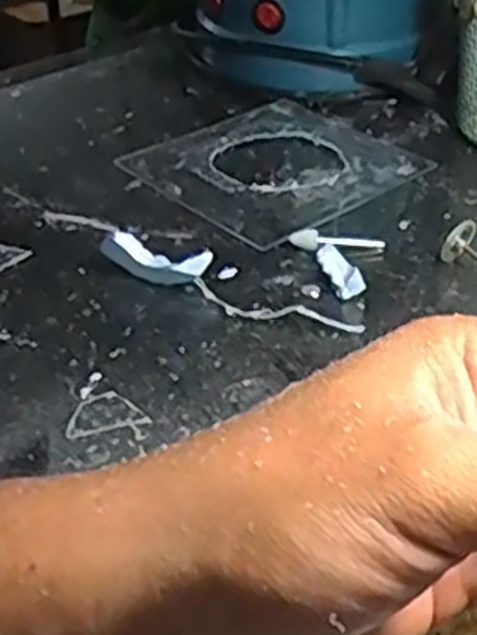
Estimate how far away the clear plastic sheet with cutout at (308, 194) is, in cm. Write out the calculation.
Edges: (115, 160), (433, 168)
Actual size: about 17.7 cm
Size in pixels = sqrt((433 - 115)^2 + (168 - 160)^2) = 318 px
Focal length: about 910 px
Distance = focal length * actual size / size in pixels = 910 * 17.7 / 318 = 50.7 cm
